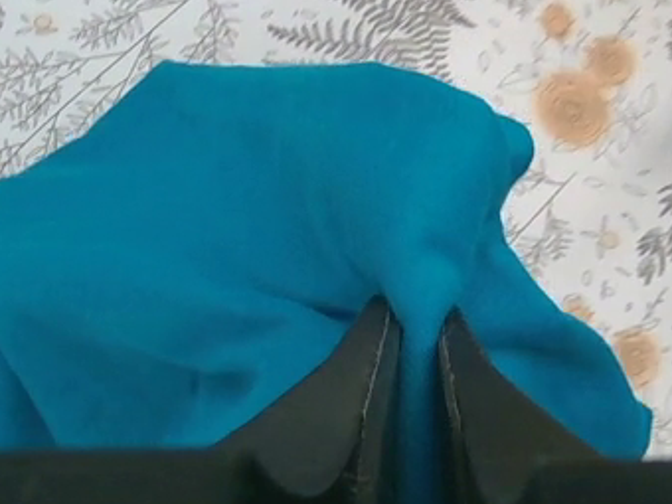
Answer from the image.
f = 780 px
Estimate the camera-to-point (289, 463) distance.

7.4 cm.

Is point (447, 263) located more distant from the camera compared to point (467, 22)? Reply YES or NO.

NO.

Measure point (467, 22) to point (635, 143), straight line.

11.7 cm.

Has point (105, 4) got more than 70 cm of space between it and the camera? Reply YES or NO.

NO.

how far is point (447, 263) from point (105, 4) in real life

33.3 cm.

